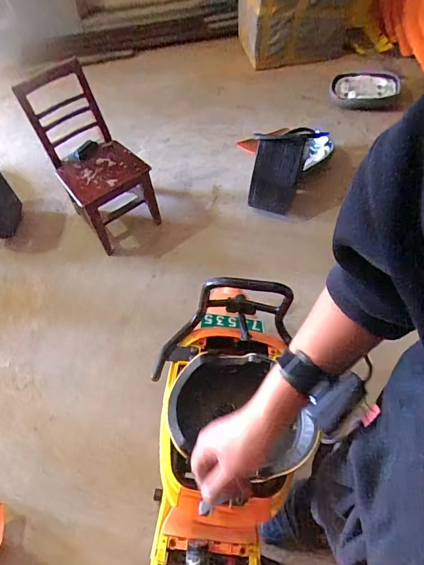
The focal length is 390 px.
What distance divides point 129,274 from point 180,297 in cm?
23.2

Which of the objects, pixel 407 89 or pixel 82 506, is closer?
pixel 82 506

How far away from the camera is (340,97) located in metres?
2.34

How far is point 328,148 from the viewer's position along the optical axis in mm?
2070

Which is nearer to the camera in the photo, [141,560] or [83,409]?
[141,560]

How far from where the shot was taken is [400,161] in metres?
0.27

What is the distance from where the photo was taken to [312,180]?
1.95 metres

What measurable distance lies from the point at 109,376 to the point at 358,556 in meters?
1.12

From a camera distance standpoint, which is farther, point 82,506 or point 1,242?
point 1,242

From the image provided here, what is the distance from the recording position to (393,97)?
2.46m

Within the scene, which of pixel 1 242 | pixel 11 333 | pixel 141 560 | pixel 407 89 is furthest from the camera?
pixel 407 89

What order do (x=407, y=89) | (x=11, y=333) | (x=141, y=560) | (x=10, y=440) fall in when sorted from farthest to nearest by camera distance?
(x=407, y=89), (x=11, y=333), (x=10, y=440), (x=141, y=560)

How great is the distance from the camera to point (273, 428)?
446 millimetres

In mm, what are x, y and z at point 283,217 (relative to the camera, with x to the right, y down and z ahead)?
(352, -320, 1939)

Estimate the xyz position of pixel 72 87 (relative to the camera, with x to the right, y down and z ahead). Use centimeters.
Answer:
(-54.1, -75.4, 152.8)

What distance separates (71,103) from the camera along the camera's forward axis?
1.58 m

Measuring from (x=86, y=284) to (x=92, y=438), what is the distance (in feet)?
1.90

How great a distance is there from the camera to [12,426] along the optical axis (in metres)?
1.38

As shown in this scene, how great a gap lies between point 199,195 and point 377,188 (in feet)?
5.47

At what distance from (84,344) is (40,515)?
1.780 feet

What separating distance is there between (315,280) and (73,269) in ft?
3.52

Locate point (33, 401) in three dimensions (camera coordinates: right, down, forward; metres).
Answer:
(-0.638, 0.425, 1.412)

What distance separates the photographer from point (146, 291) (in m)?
1.62
